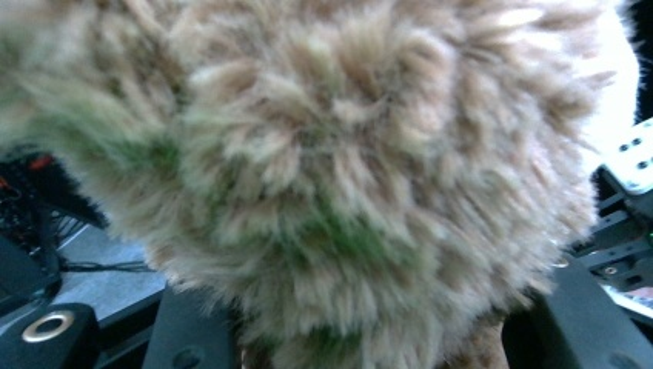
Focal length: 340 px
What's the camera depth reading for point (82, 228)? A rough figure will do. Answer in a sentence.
From the look of it, point (82, 228) is 171cm from the camera.
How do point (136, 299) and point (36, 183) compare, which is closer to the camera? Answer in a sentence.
Comparing point (136, 299) with point (36, 183), the nearer to the camera is point (136, 299).
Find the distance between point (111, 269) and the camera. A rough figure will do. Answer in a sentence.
The distance between the lens and point (111, 269) is 146cm.
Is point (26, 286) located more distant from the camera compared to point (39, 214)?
no
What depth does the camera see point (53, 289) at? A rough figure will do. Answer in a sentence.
Measured from the camera, point (53, 289) is 140cm away.
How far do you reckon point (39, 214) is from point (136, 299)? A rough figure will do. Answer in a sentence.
The distance separating point (39, 214) and point (136, 299) is roughly 82cm.
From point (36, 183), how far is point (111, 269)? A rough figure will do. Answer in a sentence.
Point (36, 183) and point (111, 269) sit about 71cm from each other.
